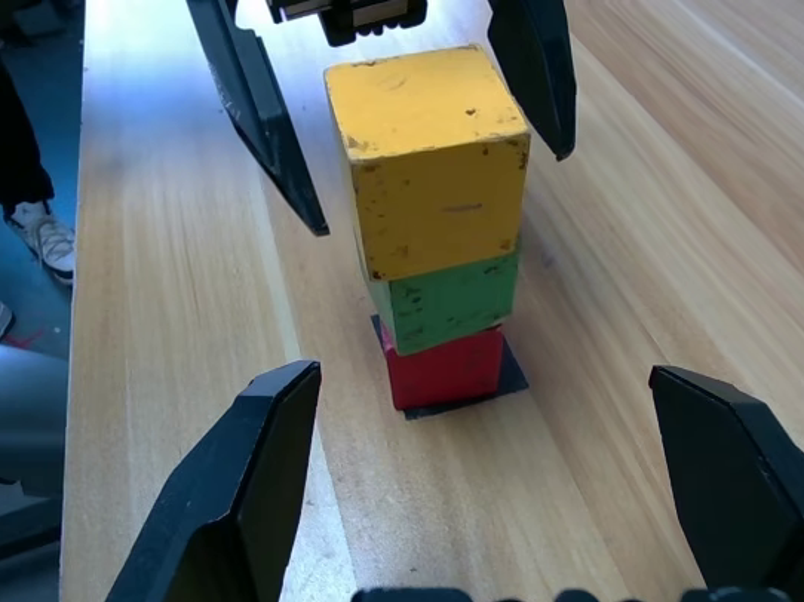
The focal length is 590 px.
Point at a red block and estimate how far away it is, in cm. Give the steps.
Position in the image: (460, 369)
Endpoints: (387, 368), (499, 368)
Apparent size = 499 − 387 = 112 px
Actual size ≈ 4.1 cm
Distance from the camera = focal length × actual size / apparent size = 590 × 4.1 / 112 = 21.6 cm
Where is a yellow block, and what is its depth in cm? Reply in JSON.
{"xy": [430, 122], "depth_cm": 13.0}
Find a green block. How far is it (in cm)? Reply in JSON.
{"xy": [426, 310], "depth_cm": 17.1}
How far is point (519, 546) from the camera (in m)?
0.191
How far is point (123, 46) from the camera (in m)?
0.399
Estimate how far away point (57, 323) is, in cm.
121.1
